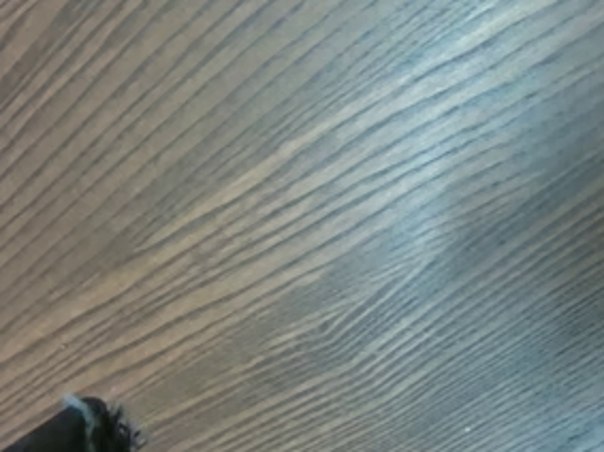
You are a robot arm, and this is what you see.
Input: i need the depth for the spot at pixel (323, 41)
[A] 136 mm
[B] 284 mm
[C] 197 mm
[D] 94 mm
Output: B
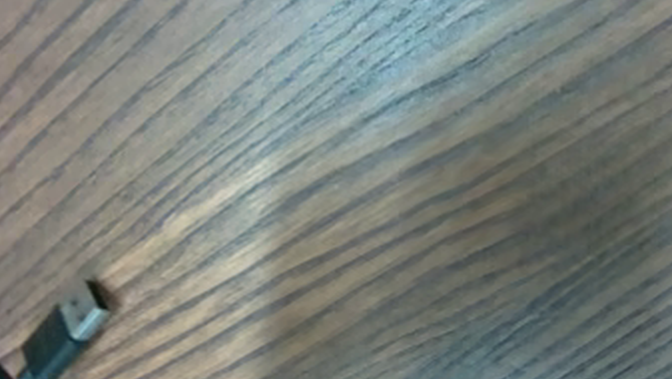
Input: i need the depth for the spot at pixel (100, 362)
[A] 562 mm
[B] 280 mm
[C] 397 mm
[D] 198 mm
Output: D
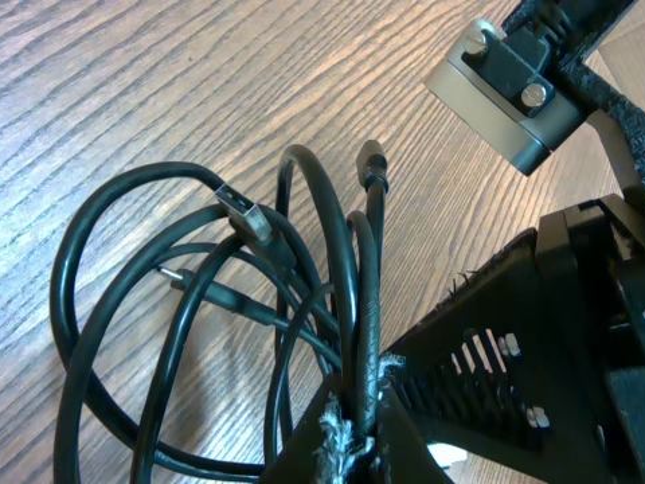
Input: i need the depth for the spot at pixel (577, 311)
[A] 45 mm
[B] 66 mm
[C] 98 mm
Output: C
